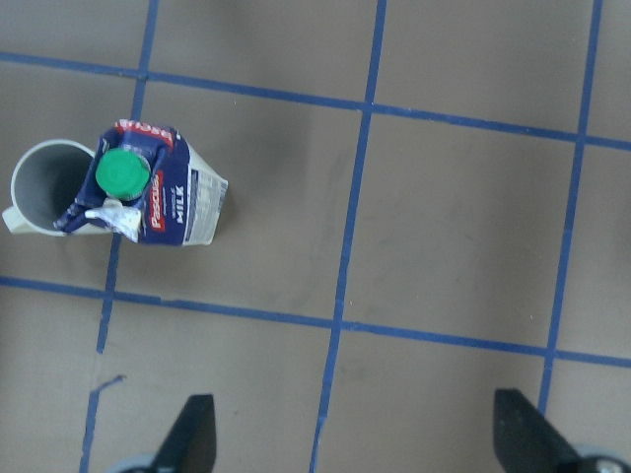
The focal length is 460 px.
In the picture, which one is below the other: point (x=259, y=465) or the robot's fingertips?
Point (x=259, y=465).

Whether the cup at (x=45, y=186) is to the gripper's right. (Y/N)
N.

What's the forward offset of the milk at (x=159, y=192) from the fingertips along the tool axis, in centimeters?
Approximately 16.8cm.

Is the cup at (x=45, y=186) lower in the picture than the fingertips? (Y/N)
N.

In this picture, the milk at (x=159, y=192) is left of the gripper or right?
Left.

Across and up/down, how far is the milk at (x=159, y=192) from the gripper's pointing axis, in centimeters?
Left 12.3cm / up 7.0cm.

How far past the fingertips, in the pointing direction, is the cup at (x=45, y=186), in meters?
Approximately 0.272m.

